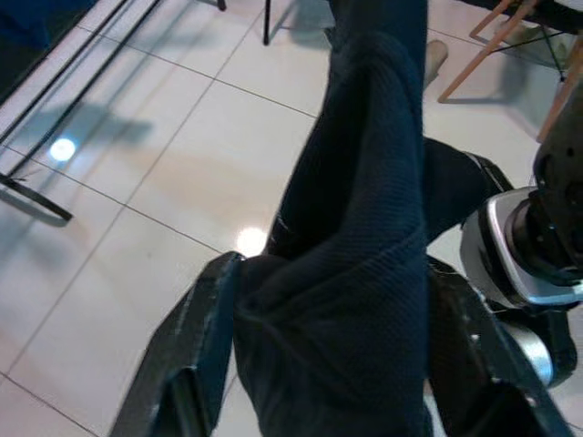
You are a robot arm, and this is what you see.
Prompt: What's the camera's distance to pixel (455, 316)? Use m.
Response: Its depth is about 0.074m.

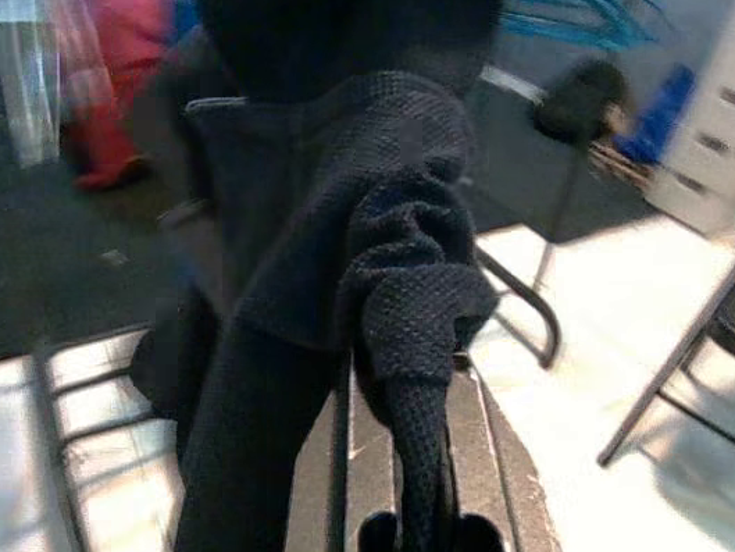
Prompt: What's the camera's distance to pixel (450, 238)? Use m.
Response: Its depth is about 0.090m.

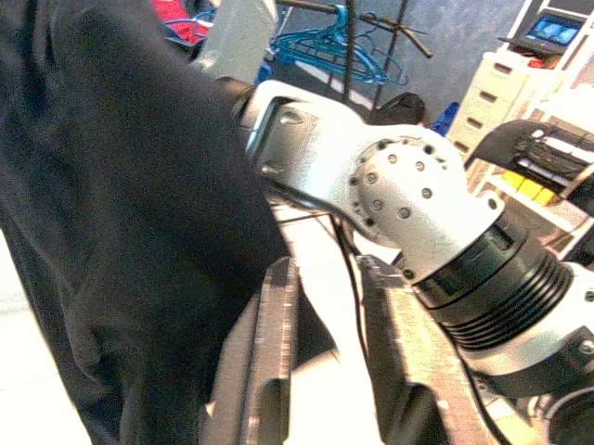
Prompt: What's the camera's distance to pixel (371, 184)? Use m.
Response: Its depth is about 0.172m.

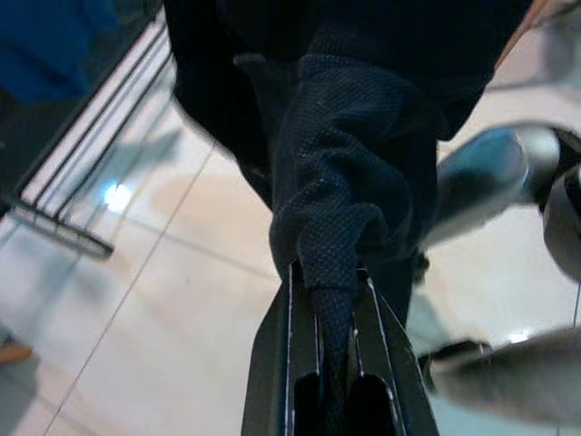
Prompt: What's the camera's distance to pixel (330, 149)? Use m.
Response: Its depth is about 0.109m.

